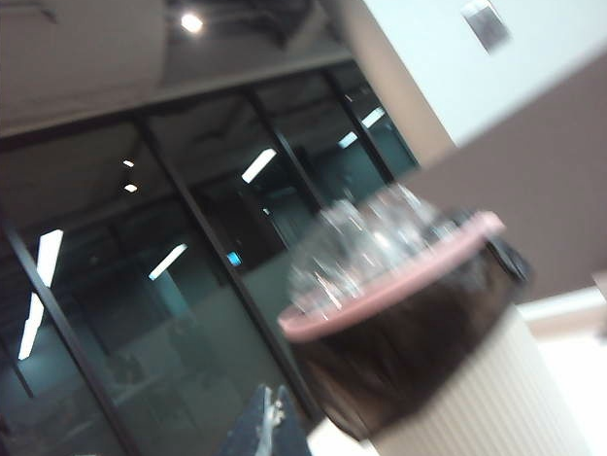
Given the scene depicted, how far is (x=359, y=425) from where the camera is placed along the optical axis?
38.7 cm

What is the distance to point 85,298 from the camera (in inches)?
107.87

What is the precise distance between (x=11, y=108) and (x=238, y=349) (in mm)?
1945

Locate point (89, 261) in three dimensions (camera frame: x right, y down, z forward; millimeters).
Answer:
(-1361, 210, 2852)

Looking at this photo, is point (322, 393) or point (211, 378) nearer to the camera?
point (322, 393)

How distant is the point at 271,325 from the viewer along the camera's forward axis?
3124 millimetres

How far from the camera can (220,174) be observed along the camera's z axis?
11.521ft

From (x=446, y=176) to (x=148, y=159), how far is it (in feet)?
9.113

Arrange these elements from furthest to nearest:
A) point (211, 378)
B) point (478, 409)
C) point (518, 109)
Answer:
point (211, 378), point (518, 109), point (478, 409)

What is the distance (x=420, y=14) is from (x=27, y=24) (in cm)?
199.0

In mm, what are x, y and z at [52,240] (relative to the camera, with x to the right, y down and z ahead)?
(-1584, 80, 2836)

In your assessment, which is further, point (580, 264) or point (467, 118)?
point (467, 118)

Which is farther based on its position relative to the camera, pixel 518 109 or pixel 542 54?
pixel 542 54

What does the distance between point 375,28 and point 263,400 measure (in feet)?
7.816

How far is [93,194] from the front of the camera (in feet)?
10.080

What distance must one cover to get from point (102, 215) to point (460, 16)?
247.7cm

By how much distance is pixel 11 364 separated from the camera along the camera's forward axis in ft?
7.911

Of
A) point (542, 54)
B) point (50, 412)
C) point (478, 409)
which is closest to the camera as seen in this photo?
point (478, 409)

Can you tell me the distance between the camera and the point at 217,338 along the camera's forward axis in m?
2.852

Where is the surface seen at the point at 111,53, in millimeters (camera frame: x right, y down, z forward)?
(-1185, -1072, 2750)

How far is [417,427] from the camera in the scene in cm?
38.8

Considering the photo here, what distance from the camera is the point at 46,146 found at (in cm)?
278.8

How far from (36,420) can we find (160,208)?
1468 millimetres
